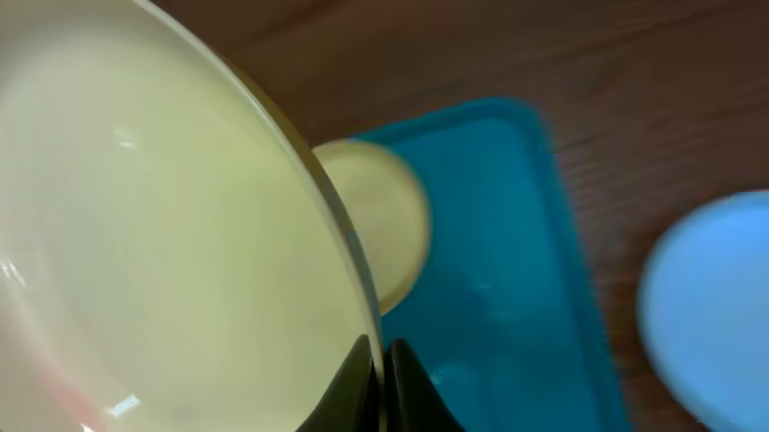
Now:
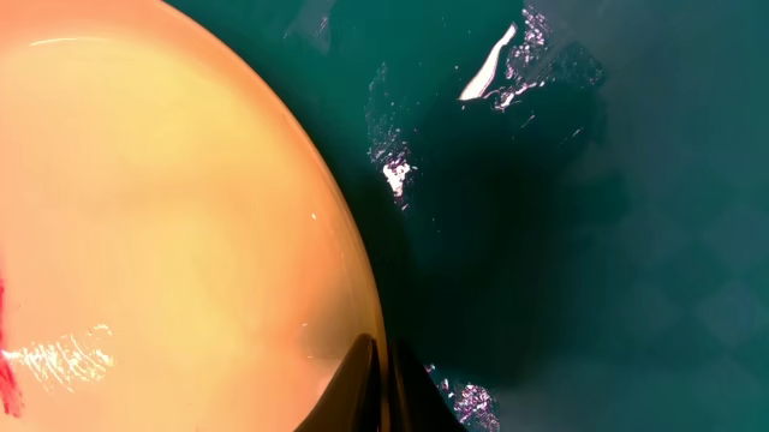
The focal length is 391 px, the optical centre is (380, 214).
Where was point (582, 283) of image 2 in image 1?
[543, 378]
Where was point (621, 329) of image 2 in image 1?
[558, 392]
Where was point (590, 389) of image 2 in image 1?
[553, 414]
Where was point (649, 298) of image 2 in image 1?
[563, 381]
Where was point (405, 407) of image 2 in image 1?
on the gripper
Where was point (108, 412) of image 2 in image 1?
out of view
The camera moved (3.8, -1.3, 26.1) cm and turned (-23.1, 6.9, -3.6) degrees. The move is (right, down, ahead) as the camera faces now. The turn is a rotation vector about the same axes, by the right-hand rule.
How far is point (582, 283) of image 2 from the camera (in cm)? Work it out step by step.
Same point in image 1: (543, 378)
Lens distortion: small
Without the rotation = (543, 378) rotated by (23.1, -6.9, 3.6) degrees = (475, 216)
Parallax in x = 475 - 582 = -107 px
Pixels from centre = 475 - 380 = 95 px
Depth = (focal length × move right - pixels from centre × move ahead) / parallax = (391 × 3.8 - 95 × 26.1) / (-107) = (1485.8 - 2479.5) / (-107) = -993.7 / (-107) = 9.3 cm
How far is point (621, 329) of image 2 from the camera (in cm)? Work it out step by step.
Same point in image 1: (558, 392)
Lens distortion: small
Without the rotation = (558, 392) rotated by (23.1, -6.9, 3.6) degrees = (485, 228)
Parallax in x = 485 - 621 = -136 px
Pixels from centre = 485 - 380 = 105 px
Depth = (focal length × move right - pixels from centre × move ahead) / parallax = (391 × 3.8 - 105 × 26.1) / (-136) = (1485.8 - 2740.5) / (-136) = -1254.7 / (-136) = 9.2 cm
